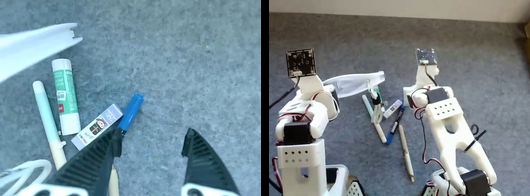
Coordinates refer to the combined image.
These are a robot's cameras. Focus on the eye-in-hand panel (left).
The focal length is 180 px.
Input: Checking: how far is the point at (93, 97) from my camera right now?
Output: 20.7 centimeters
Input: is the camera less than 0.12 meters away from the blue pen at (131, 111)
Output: no
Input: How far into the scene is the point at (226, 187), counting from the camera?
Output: 7.8 centimeters
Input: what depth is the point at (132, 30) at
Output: 20.8 centimeters
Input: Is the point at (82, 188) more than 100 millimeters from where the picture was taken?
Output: no
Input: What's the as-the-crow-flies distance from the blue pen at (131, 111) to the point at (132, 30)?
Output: 9.2 centimeters
